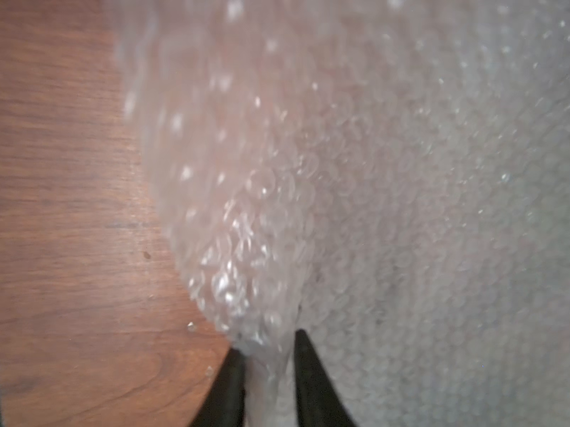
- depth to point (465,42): 9.9 cm
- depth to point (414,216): 11.6 cm
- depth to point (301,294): 11.6 cm
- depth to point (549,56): 10.6 cm
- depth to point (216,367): 12.5 cm
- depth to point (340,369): 12.3 cm
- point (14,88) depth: 8.5 cm
